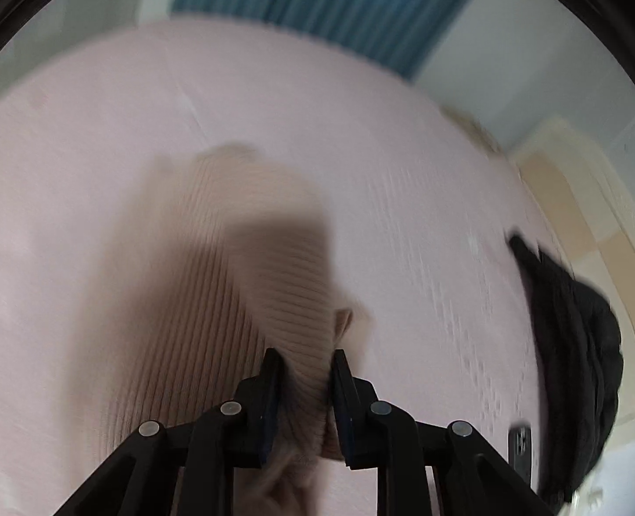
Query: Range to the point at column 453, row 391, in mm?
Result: 284
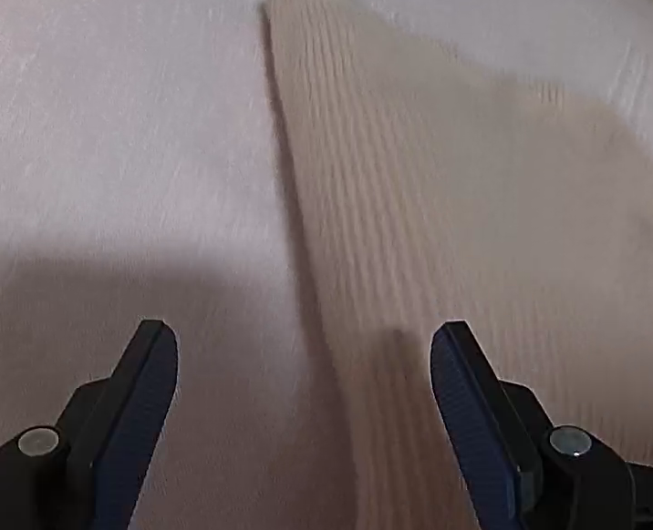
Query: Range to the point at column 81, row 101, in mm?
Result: 237
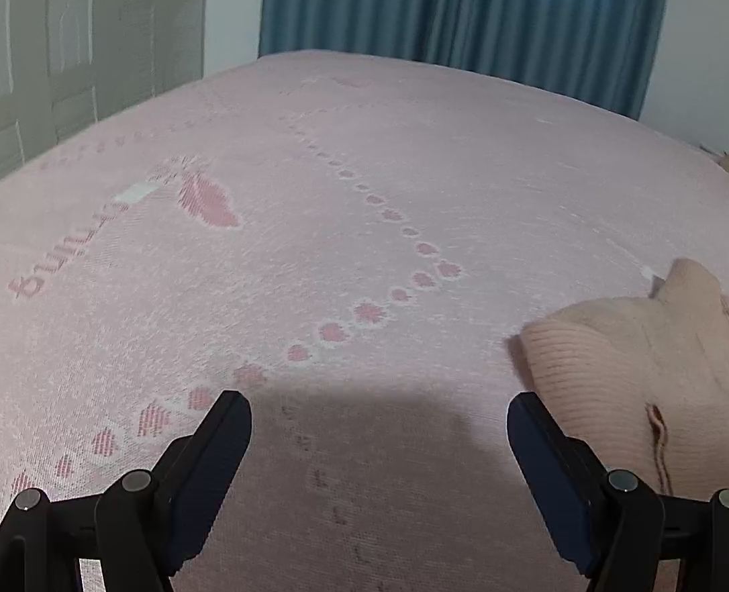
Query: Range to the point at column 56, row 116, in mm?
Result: 1072
